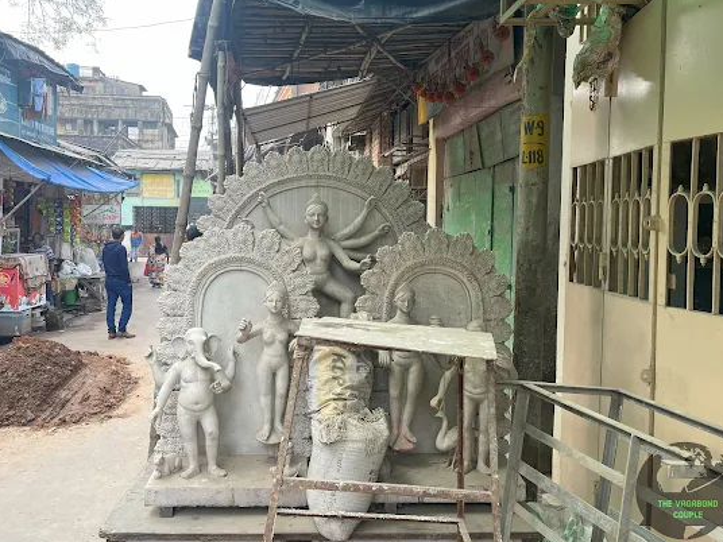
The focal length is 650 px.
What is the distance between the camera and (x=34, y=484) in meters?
5.22

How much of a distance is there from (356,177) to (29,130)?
40.3 ft

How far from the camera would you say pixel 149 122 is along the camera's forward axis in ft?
110

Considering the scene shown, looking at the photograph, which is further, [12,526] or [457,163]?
[457,163]

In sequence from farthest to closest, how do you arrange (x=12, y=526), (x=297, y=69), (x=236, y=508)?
(x=297, y=69) > (x=12, y=526) > (x=236, y=508)

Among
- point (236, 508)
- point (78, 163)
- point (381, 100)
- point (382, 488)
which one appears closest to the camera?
point (382, 488)

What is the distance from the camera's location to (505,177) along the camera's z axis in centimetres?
698

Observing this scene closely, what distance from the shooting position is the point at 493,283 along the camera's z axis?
3.91 metres

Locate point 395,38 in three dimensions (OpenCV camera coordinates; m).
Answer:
(0.35, -2.41, 6.63)

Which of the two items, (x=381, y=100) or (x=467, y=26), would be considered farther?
(x=381, y=100)

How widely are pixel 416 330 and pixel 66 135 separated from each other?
3320 cm

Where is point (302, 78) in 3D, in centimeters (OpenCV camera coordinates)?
(-74, -241, 802)

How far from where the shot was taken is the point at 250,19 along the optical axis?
570cm

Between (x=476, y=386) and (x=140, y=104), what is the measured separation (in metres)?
33.1

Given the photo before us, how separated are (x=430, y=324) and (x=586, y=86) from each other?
189cm

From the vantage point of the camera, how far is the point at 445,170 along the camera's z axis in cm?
963

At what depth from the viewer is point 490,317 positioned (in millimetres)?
3895

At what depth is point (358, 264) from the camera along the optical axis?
4.39 m

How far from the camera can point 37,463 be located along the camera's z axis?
5.71m

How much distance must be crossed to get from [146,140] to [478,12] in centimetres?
3167

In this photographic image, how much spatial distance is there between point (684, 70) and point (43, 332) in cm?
1187

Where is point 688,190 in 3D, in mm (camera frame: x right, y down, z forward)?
(1605, -396, 3209)
